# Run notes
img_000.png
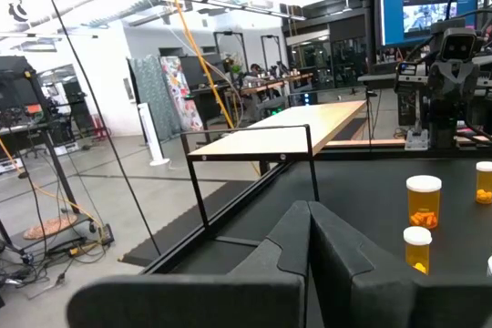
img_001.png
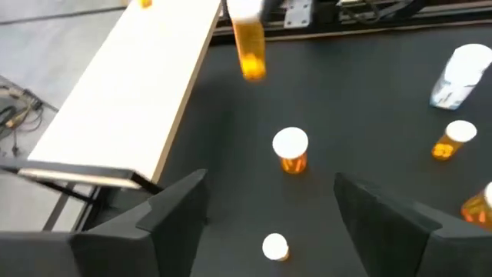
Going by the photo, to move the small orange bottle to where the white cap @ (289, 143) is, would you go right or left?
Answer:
Left.
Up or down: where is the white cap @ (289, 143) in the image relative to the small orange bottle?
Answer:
Up.
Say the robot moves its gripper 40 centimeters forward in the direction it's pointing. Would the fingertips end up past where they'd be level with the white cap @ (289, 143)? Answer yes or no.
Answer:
Yes.
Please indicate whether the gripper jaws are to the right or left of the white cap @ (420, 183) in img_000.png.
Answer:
Left.
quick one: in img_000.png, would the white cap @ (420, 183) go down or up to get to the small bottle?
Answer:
Down.
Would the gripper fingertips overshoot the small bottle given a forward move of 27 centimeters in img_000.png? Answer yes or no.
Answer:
Yes.
